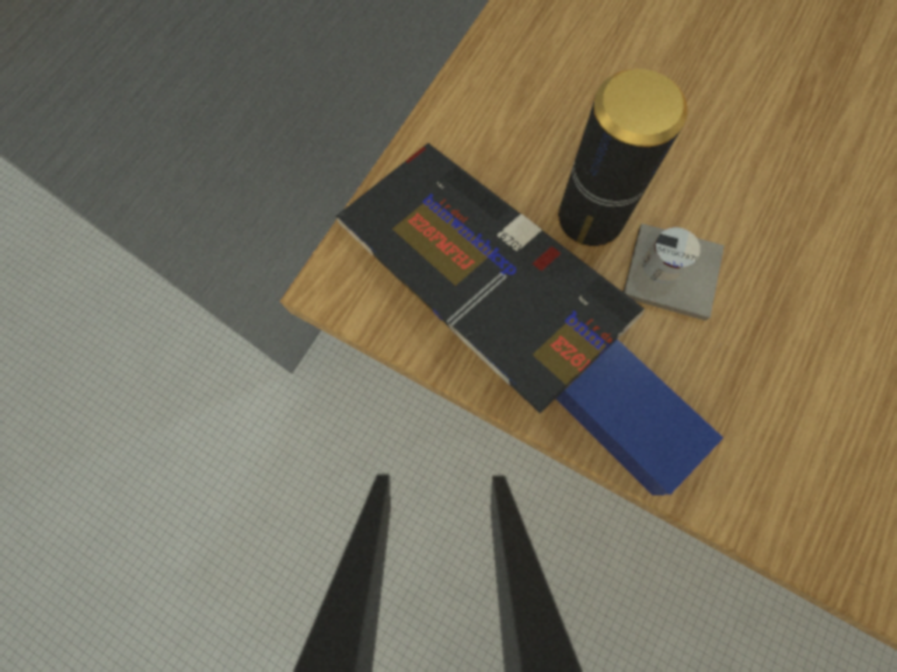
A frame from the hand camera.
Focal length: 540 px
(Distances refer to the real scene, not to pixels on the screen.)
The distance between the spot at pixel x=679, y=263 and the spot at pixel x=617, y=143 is 4.5 in.
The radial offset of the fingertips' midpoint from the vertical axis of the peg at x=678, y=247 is 9.2 in.
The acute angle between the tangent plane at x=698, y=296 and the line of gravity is 90 deg.
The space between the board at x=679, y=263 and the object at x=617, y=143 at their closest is 0.5 in.
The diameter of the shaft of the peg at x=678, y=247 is 1.2 in.
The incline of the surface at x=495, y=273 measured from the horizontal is 9 deg.
